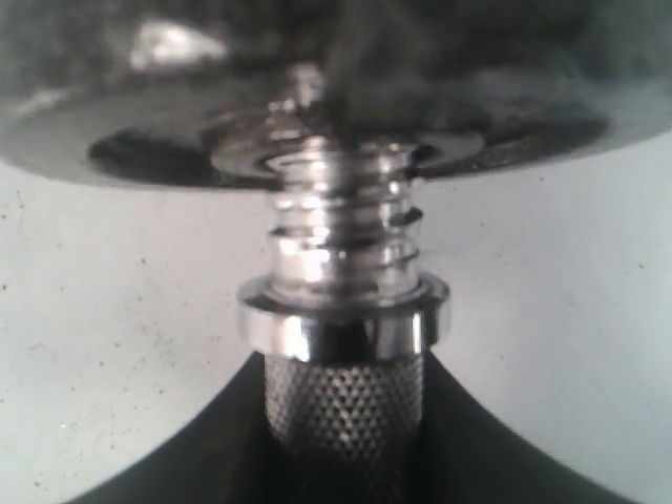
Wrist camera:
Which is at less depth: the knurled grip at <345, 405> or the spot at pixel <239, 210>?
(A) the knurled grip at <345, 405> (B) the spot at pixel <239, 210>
(A) the knurled grip at <345, 405>
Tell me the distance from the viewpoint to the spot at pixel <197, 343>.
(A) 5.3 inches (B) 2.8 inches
(A) 5.3 inches
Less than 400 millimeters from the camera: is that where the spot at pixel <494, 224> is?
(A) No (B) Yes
(B) Yes
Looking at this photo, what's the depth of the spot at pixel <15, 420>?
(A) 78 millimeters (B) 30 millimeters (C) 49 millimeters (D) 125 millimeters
(D) 125 millimeters
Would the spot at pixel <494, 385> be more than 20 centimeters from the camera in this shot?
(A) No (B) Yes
(A) No
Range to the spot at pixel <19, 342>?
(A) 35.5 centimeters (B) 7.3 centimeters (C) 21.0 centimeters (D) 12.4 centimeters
(D) 12.4 centimeters
